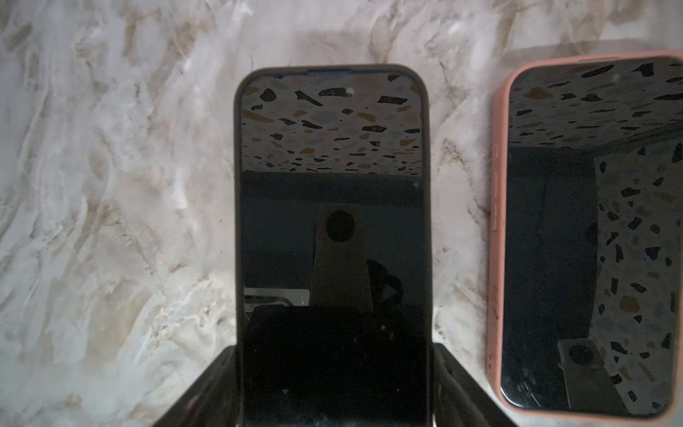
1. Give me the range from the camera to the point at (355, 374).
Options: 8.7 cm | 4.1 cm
8.7 cm
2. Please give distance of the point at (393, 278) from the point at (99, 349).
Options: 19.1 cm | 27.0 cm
19.1 cm
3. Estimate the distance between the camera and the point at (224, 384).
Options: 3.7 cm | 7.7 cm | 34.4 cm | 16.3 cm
7.7 cm
